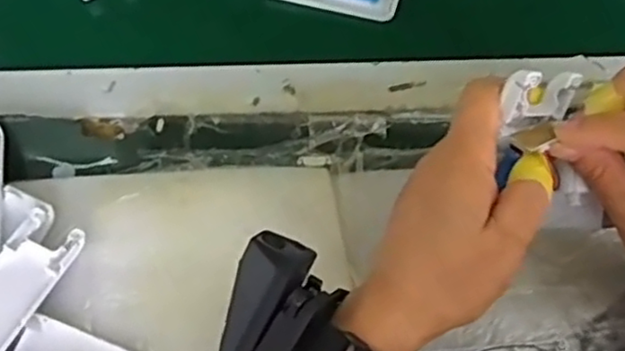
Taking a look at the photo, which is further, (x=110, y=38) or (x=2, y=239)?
(x=110, y=38)

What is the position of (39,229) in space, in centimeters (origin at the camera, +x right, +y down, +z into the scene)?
(-17.5, 3.6, 43.3)

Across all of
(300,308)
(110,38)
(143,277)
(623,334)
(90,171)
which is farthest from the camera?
(110,38)

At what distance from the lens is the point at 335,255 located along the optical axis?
0.429m

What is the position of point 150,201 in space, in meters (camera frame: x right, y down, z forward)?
(-0.107, 0.018, 0.442)

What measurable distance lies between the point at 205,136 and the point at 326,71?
101mm

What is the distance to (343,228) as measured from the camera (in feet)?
1.431

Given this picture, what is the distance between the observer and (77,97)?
497 mm

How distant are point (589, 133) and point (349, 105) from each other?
21.2 cm

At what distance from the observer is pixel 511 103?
0.299 meters

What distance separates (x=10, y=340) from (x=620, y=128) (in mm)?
360

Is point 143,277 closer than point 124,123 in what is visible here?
Yes

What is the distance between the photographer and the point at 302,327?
0.955 ft

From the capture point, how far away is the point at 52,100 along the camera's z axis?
1.619ft

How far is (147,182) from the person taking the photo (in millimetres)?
455

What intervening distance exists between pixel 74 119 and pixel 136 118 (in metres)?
0.043

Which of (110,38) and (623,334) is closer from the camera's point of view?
(623,334)

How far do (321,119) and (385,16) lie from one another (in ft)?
0.325

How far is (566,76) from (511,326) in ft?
0.569

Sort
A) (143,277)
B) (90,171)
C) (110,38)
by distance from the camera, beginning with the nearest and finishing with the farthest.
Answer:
(143,277) < (90,171) < (110,38)

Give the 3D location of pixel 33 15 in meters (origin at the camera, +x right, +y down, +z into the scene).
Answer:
(-0.217, -0.123, 0.542)

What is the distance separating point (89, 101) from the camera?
0.495 m

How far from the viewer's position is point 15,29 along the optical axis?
539 millimetres
